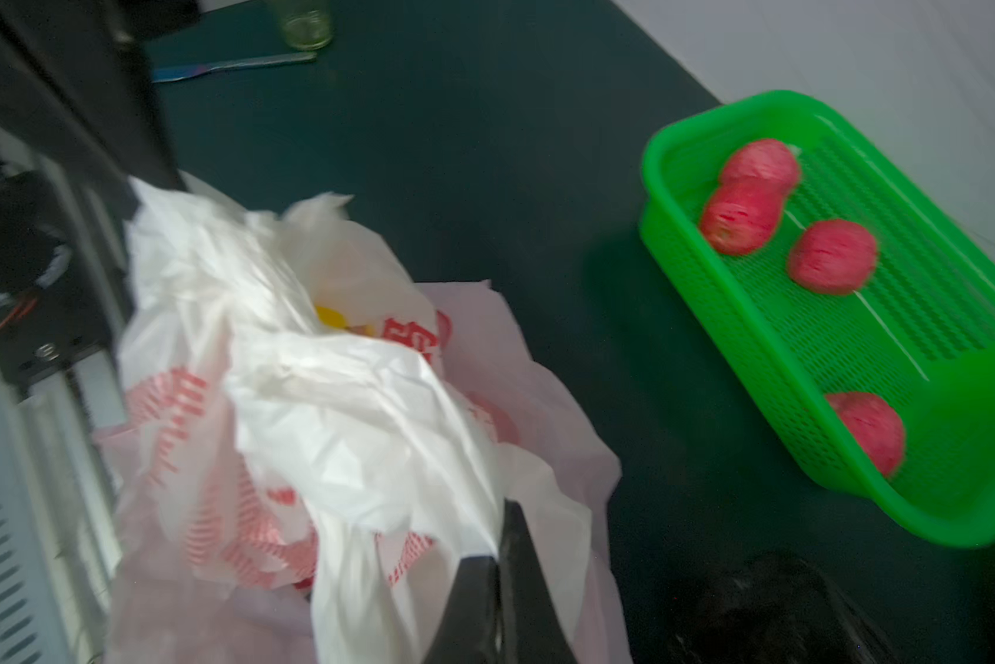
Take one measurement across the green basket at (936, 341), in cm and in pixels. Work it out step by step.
Physical size ≈ 25.3 cm
Edge pixels: (758, 405), (946, 217)
Apparent size = √((946 - 758)² + (405 - 217)²) = 266 px
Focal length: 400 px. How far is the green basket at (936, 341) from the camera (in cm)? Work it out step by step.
Depth = focal length × physical size / apparent size = 400 × 25.3 / 266 = 38.0 cm
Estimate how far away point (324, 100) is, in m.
0.486
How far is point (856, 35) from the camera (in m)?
0.433
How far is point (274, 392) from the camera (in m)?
0.089
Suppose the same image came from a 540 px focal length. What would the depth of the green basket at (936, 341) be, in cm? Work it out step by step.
Depth = focal length × physical size / apparent size = 540 × 25.3 / 266 = 51.4 cm
